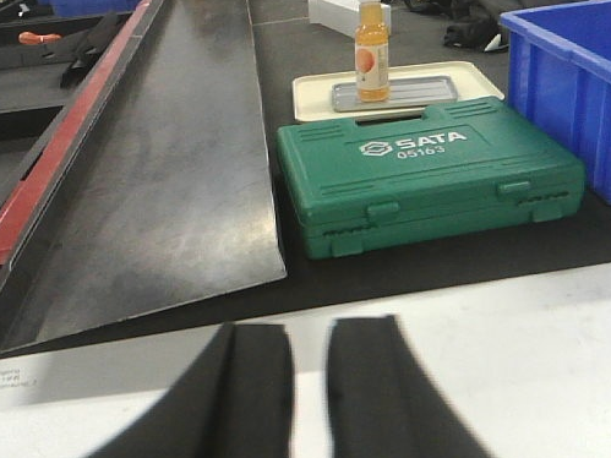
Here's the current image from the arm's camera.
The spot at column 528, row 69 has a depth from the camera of 87.5 centimetres.
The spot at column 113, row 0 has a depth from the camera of 271.0 centimetres.
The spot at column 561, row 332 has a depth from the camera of 62.5 centimetres.
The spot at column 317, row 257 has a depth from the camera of 70.3 centimetres.
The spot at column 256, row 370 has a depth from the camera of 10.3 centimetres.
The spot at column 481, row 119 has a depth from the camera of 83.0 centimetres.
